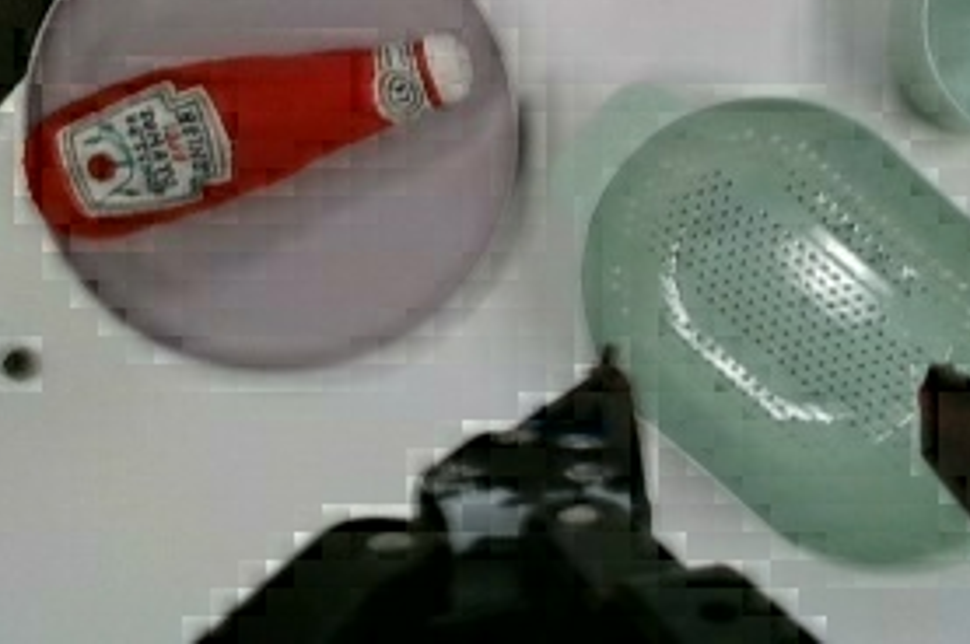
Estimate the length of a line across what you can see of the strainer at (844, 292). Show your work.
Real size: about 17.9 cm
Edge pixels: (701, 460), (934, 189)
Size in the image = sqrt((934 - 701)^2 + (460 - 189)^2) = 357 px
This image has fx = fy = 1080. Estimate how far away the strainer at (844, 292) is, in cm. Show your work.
Depth = focal length * real size / size in the image = 1080 * 17.9 / 357 = 54.2 cm
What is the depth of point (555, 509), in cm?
11.1
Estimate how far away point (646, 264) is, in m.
0.552
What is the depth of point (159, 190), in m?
0.517
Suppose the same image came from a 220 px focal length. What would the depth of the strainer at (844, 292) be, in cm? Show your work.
Depth = focal length * real size / size in the image = 220 * 17.9 / 357 = 11.0 cm
